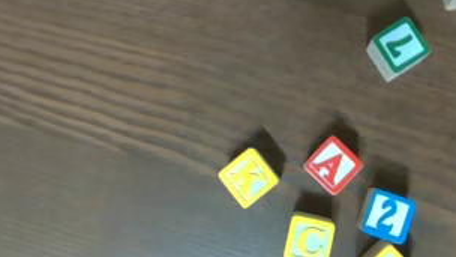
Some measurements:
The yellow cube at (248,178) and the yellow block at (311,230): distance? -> 5.5 centimetres
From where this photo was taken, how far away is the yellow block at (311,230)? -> 32.4 centimetres
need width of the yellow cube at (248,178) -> 3.1 centimetres
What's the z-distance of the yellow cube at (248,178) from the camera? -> 32.7 centimetres
